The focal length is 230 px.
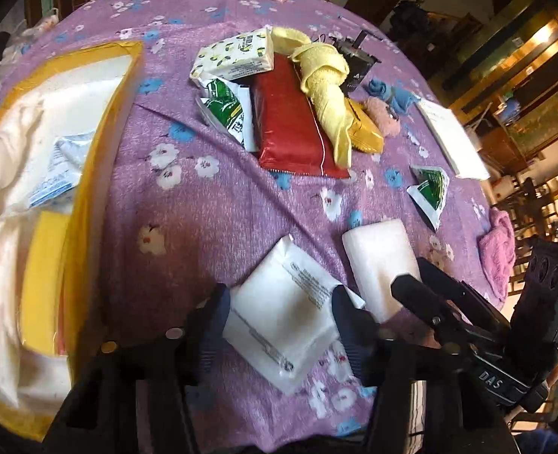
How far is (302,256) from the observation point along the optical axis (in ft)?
0.49

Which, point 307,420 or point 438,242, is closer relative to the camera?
point 307,420

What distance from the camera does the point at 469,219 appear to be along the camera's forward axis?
0.868ft

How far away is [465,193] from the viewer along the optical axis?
11.30 inches

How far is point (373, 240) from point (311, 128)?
10.1 centimetres

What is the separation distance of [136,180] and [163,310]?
0.289 ft

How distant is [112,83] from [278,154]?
0.19m

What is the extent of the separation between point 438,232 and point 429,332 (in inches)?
4.65

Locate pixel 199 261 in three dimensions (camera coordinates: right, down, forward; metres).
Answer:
(-0.048, 0.020, 0.134)

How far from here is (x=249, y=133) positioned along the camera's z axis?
17.8 centimetres

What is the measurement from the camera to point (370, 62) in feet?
0.72

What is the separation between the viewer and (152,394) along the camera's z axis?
45 millimetres

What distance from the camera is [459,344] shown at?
8.7cm

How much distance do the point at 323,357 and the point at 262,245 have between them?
0.273 ft

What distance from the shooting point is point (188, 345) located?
7.1cm

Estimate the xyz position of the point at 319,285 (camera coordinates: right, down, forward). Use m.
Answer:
(0.026, 0.037, 0.144)

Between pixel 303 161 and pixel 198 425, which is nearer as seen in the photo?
pixel 198 425

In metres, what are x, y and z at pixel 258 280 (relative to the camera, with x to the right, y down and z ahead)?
(-0.012, 0.032, 0.135)

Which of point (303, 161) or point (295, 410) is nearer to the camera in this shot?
point (295, 410)

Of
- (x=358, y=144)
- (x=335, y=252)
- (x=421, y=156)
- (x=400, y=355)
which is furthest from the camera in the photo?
(x=421, y=156)

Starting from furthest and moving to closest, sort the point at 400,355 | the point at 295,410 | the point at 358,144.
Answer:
1. the point at 358,144
2. the point at 295,410
3. the point at 400,355

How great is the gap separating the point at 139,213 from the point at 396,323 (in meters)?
0.20

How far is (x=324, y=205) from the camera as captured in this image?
0.18m
